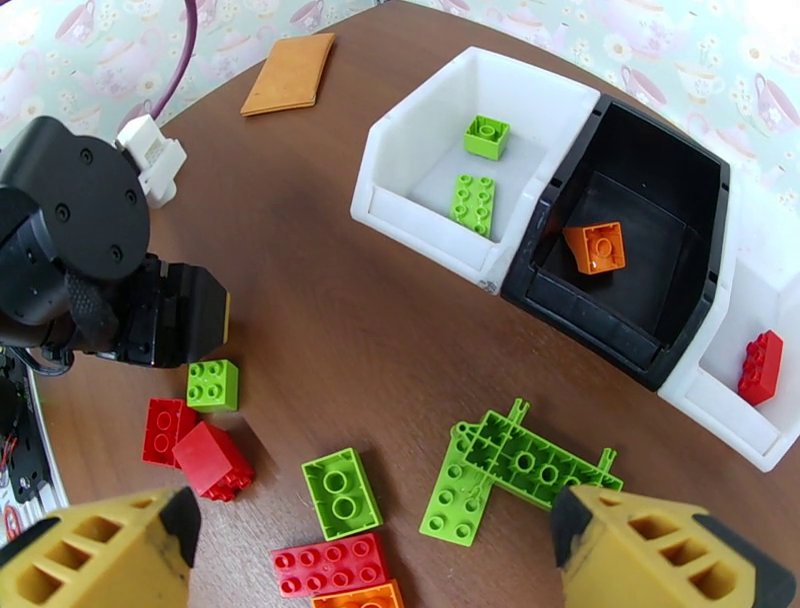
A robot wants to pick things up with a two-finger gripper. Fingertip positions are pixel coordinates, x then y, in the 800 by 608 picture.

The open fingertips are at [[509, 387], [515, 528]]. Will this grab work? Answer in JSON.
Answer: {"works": true}

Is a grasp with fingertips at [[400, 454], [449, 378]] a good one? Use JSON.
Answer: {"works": false, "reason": "misses"}

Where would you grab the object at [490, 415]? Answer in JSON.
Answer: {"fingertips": [[497, 508], [542, 427]]}

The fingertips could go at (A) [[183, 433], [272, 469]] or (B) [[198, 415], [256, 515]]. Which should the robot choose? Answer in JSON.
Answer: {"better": "B", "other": "blocked"}

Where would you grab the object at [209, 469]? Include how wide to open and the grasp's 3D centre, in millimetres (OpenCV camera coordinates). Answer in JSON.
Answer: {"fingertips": [[217, 411], [218, 521]], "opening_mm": 76, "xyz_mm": [-111, 104, 246]}

